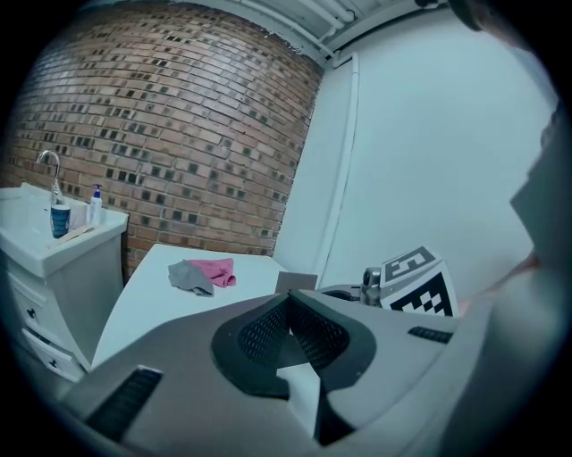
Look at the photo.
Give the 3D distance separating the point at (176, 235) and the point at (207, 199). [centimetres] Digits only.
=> 24
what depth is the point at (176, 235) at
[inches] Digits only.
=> 22
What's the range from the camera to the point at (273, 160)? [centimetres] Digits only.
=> 76
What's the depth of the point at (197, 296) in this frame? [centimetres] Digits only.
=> 28
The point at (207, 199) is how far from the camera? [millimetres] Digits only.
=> 611
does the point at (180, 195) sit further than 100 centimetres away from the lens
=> No.
